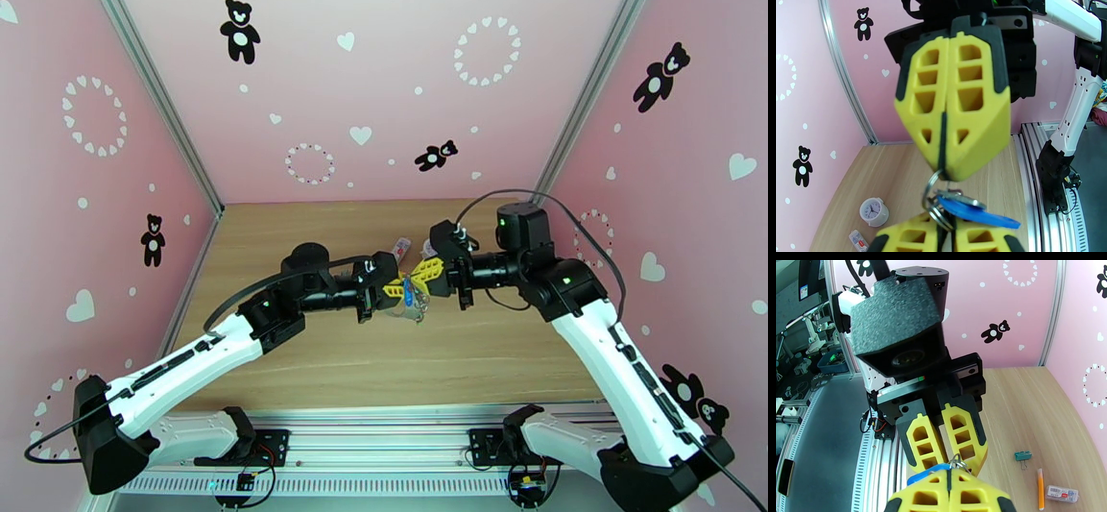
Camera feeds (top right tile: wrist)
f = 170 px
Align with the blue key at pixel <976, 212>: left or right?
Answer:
right
